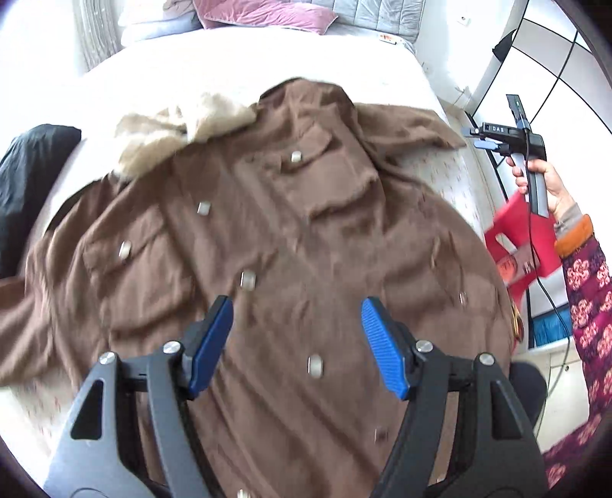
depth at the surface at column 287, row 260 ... 234mm
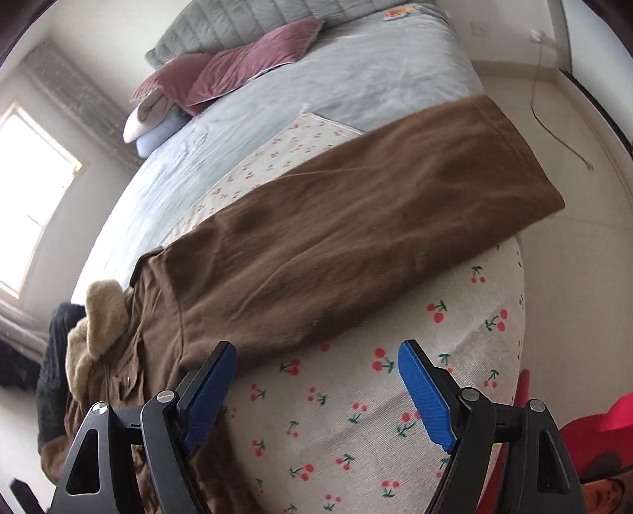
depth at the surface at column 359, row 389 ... 149mm
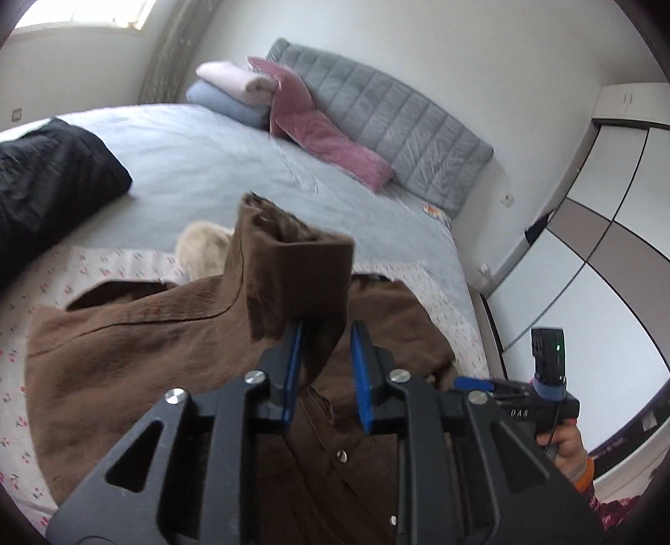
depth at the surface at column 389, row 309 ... 440mm
